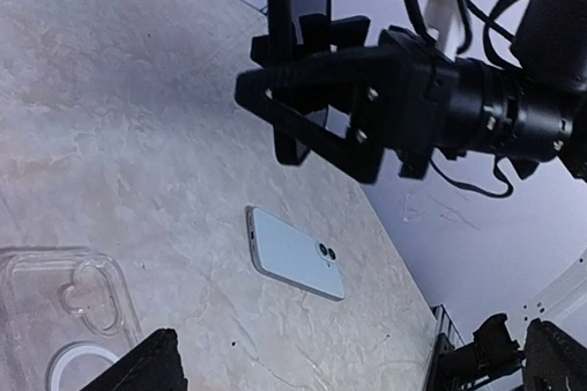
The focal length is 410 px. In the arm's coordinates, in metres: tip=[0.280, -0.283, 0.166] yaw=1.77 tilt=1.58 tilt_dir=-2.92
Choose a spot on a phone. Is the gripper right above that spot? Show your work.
Phone: pixel (285, 255)
Going straight down, the gripper lands: below the picture
Gap right in the picture ≈ 0.102 m
Gap up in the picture ≈ 0.247 m
Picture right, in the arm's axes = (cos(yaw), sin(yaw)) = (cos(1.77), sin(1.77)) = (-0.198, 0.980)
Picture up, in the arm's axes = (-sin(yaw), cos(yaw)) = (-0.980, -0.198)
Move = gap right × picture right + gap up × picture up = 0.102 × (-0.198, 0.980) + 0.247 × (-0.980, -0.198) = (-0.262, 0.051) m
New position = tip + move = (0.280, -0.283) + (-0.262, 0.051) = (0.018, -0.232) m
Distance to move = √((-0.262)² + 0.051²) = 0.267 m
Lined up (within 0.02 m)? 0.267 ≥ 0.02, so no
